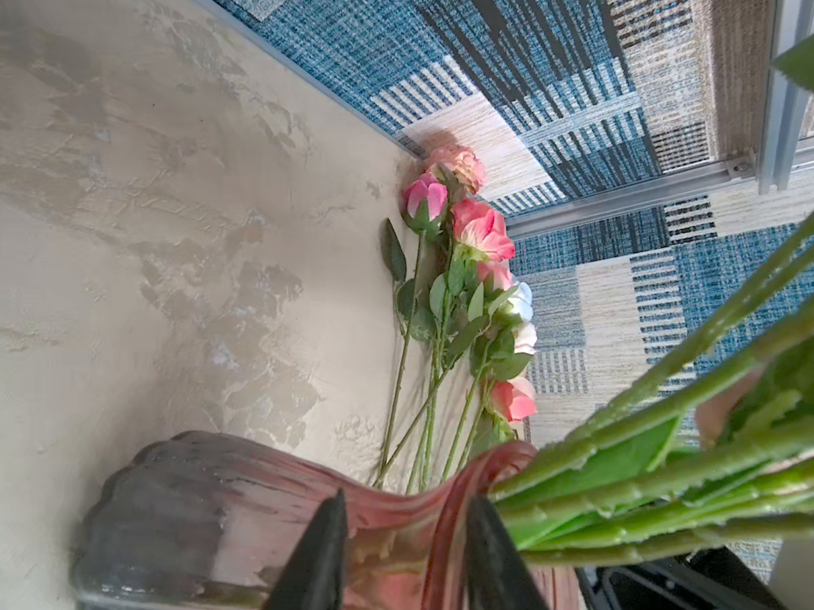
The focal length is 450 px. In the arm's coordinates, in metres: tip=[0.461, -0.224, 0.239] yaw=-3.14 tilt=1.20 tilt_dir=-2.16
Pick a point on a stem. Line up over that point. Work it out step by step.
Stem: at (422, 235)
Going straight down, the gripper lands at: (10, 503)
Error right in the picture: about 0.300 m
Error up in the picture: about 0.247 m
Picture right, in the arm's axes = (cos(yaw), sin(yaw)) = (cos(-3.14), sin(-3.14)) = (-1.000, -0.002)
Picture up, in the arm's axes = (-sin(yaw), cos(yaw)) = (0.002, -1.000)
Move = error right * picture right + error up * picture up = 0.300 * (-1.000, -0.002) + 0.247 * (0.002, -1.000) = (-0.300, -0.248) m
Target = tip + move = (0.461, -0.224) + (-0.300, -0.248) = (0.161, -0.472) m
Length of the move = sqrt((-0.300)^2 + (-0.248)^2) = 0.389 m
Lined up already (within 0.02 m)? 0.389 >= 0.02, so no
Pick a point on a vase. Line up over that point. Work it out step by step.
Vase: at (158, 594)
Going straight down, the gripper lands at: (10, 503)
Error right in the picture: about 0.039 m
Error up in the picture: about -0.032 m
Picture right, in the arm's axes = (cos(yaw), sin(yaw)) = (cos(-3.14), sin(-3.14)) = (-1.000, -0.002)
Picture up, in the arm's axes = (-sin(yaw), cos(yaw)) = (0.002, -1.000)
Move = error right * picture right + error up * picture up = 0.039 * (-1.000, -0.002) + (-0.032) * (0.002, -1.000) = (-0.039, 0.032) m
Target = tip + move = (0.461, -0.224) + (-0.039, 0.032) = (0.422, -0.192) m
Length of the move = sqrt((-0.039)^2 + 0.032^2) = 0.050 m
Lined up already (within 0.02 m)? 0.050 >= 0.02, so no
